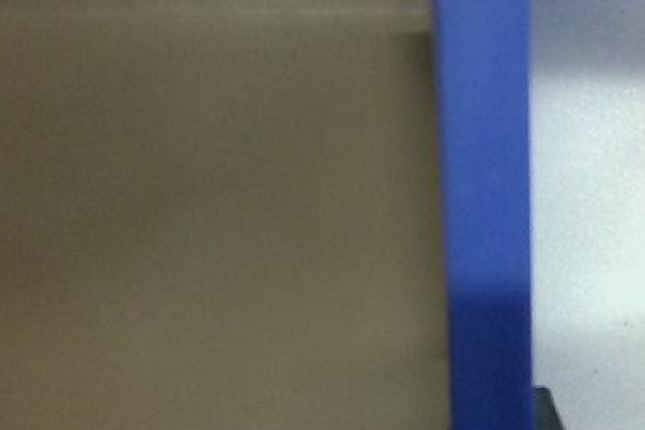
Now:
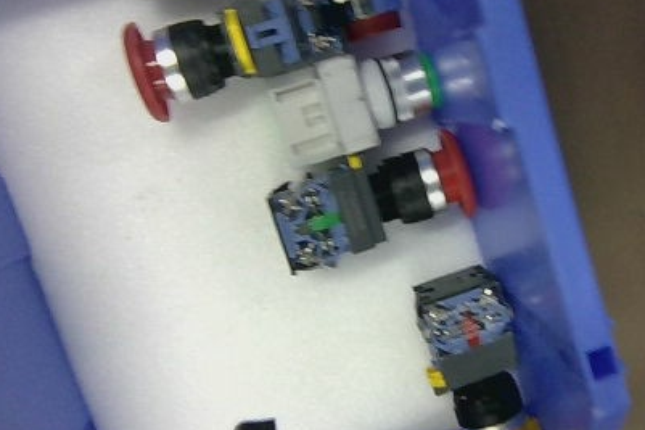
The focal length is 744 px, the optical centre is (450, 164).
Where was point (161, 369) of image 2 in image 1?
hidden
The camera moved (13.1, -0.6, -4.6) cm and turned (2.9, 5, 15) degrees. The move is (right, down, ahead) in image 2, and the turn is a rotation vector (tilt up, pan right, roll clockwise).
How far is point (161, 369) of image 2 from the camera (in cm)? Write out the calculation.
In image 1: hidden, so can't triangulate
Depth by eye ≈ 31.2 cm
